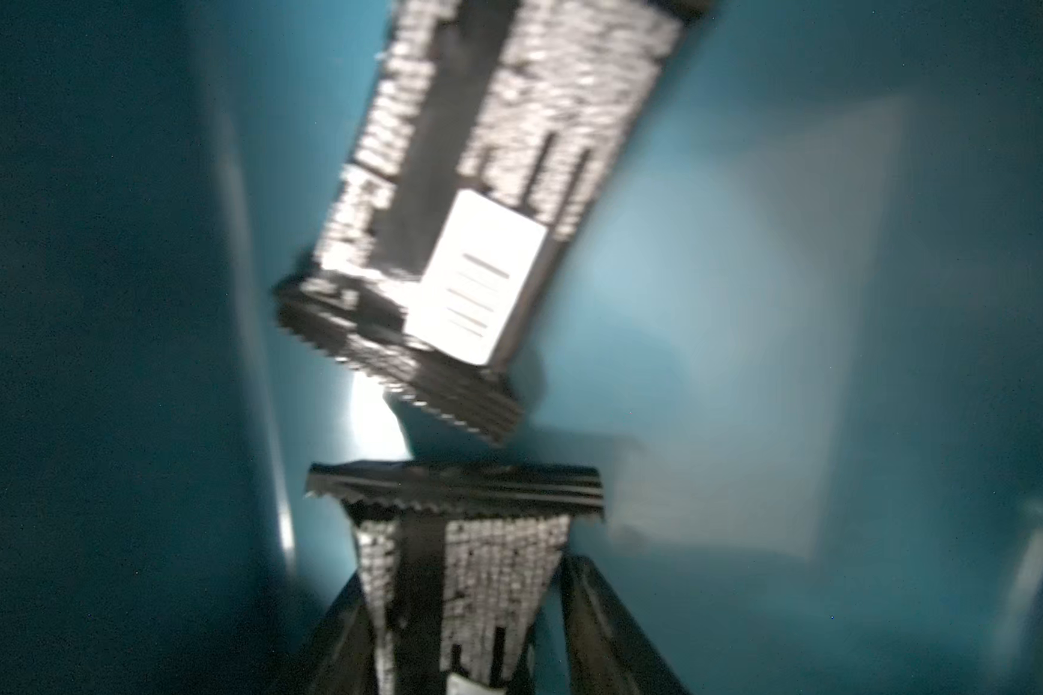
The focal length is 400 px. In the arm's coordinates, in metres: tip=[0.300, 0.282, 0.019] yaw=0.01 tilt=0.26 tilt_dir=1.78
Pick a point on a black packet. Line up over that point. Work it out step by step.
Black packet: at (457, 599)
Spot straight below the gripper: (487, 587)
Gap right in the image ≈ -0.005 m
Gap up in the image ≈ 0.011 m (measured parallel to the ground, though from here the point appears below the landing spot)
Image right, in the arm's axes = (cos(yaw), sin(yaw)) = (cos(0.01), sin(0.01)) = (1.000, 0.010)
Image up, in the arm's axes = (-sin(yaw), cos(yaw)) = (-0.010, 1.000)
Move = gap right × image right + gap up × image up = -0.005 × (1.000, 0.010) + 0.011 × (-0.010, 1.000) = (-0.005, 0.011) m
New position = tip + move = (0.300, 0.282) + (-0.005, 0.011) = (0.295, 0.293) m
Distance to move = √((-0.005)² + 0.011²) = 0.012 m
Lined up already (within 0.02 m)? 0.012 < 0.02, so yes
